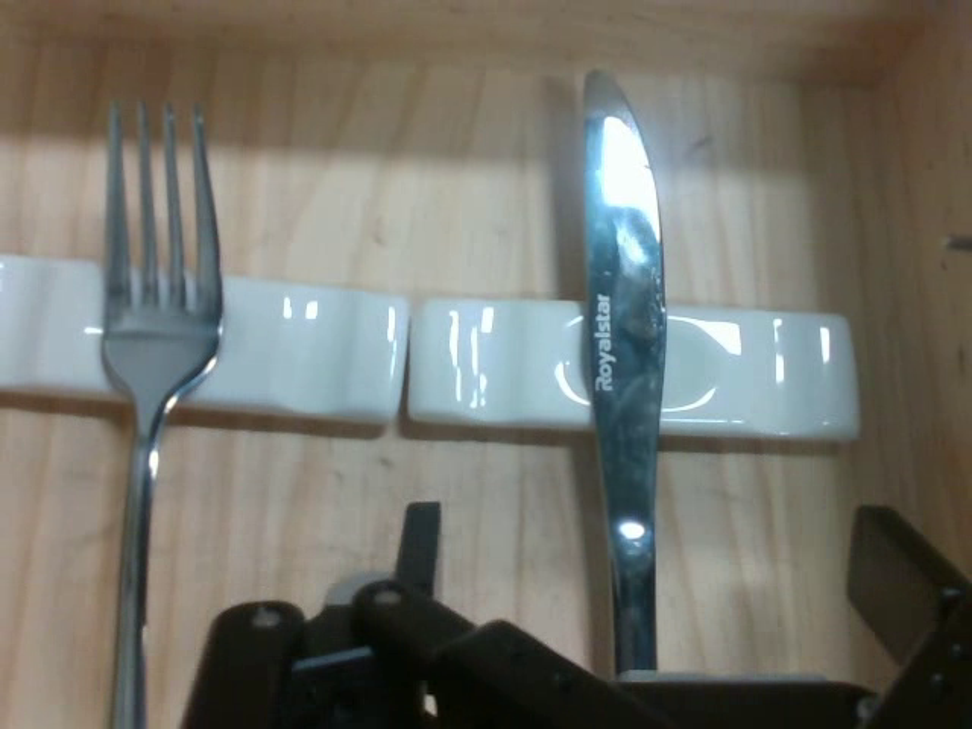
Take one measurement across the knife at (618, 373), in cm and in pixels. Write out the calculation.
Physical size ~ 1.8 cm
Edge pixels: (590, 374), (663, 373)
Size in the image = sqrt((663 - 590)**2 + (374 - 373)**2) = 73 px
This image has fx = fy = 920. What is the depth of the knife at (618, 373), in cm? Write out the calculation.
Distance from the camera = focal length * physical size / size in the image = 920 * 1.8 / 73 = 22.7 cm
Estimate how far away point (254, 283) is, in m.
0.231
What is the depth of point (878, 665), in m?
0.228
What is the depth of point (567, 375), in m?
0.231
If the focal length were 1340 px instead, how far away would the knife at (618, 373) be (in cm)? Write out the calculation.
Distance from the camera = focal length * physical size / size in the image = 1340 * 1.8 / 73 = 33.0 cm
